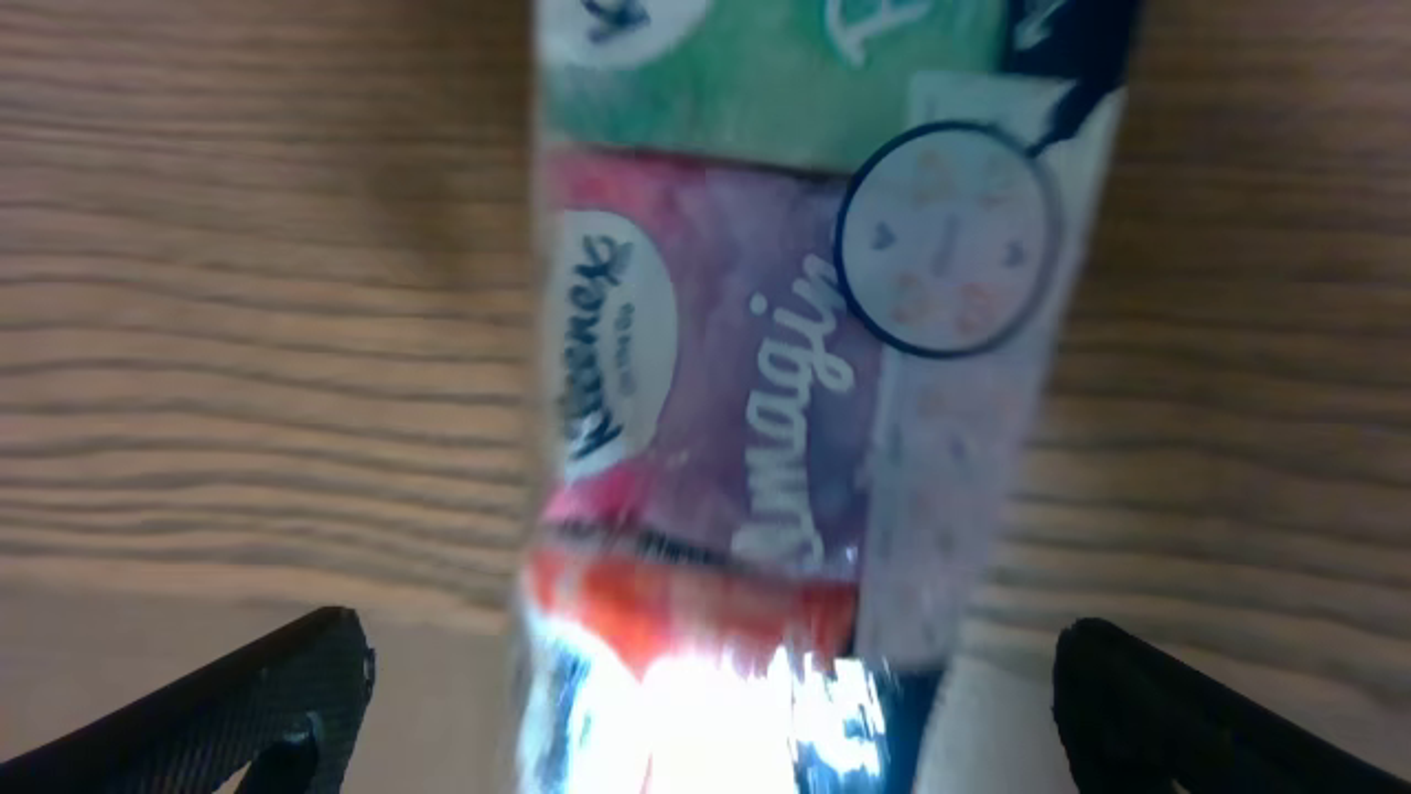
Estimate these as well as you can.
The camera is 14.8 cm above the tabletop.
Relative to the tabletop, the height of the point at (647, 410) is 6.0 cm.
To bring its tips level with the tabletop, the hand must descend 6.4 cm.
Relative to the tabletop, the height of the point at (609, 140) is 5.7 cm.
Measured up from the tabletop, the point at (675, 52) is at 5.8 cm.
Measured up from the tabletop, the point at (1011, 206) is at 5.9 cm.
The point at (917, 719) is 6.1 cm above the tabletop.
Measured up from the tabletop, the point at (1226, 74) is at 0.0 cm.
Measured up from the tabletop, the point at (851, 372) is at 6.2 cm.
